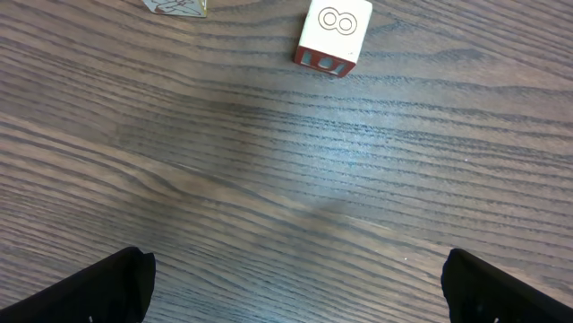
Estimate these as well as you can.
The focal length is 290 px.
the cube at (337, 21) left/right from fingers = right by 0.024 m
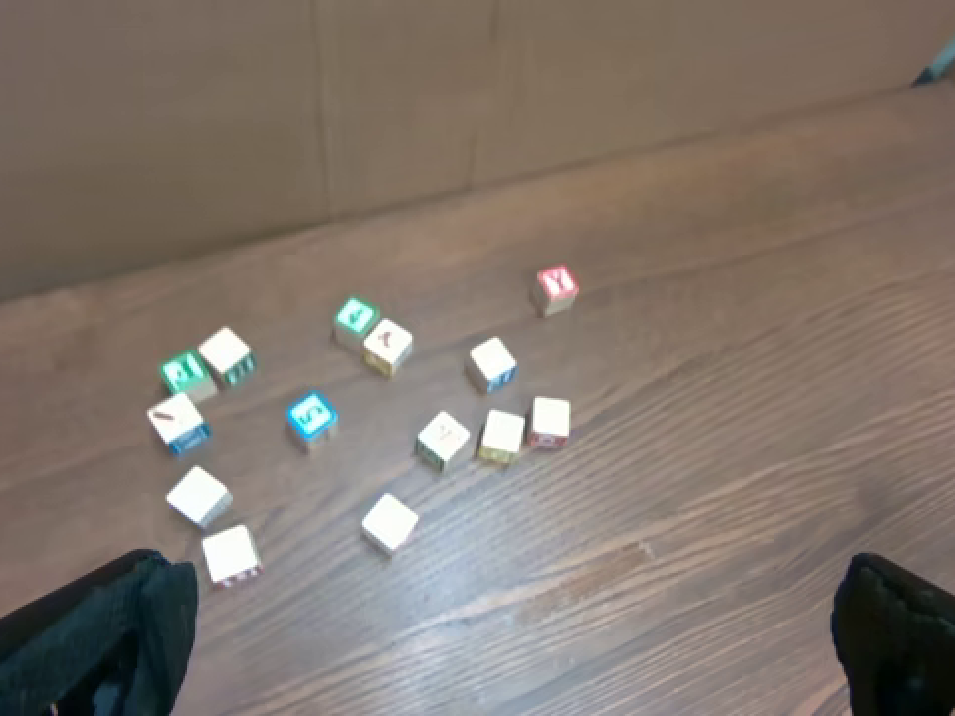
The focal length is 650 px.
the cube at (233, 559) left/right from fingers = left by 0.177 m
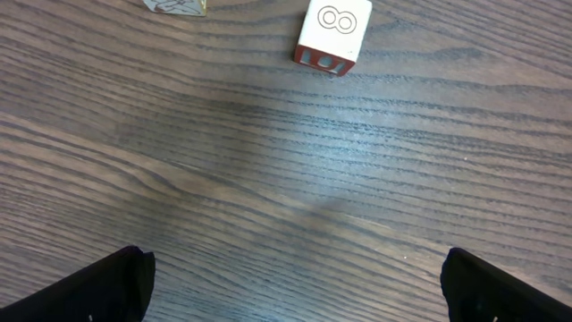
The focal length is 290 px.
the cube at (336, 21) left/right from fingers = right by 0.025 m
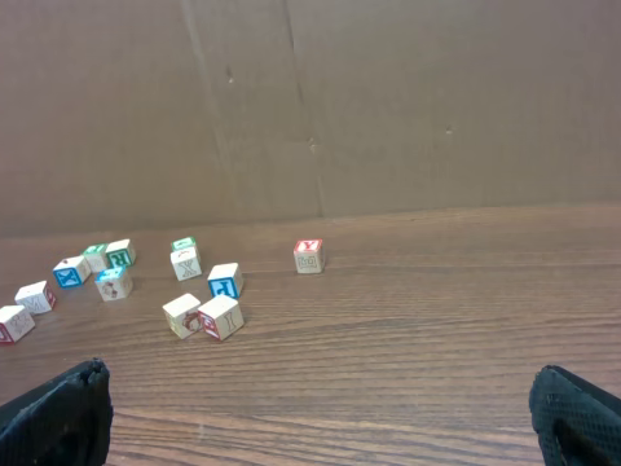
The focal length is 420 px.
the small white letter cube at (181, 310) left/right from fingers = left by 0.154 m
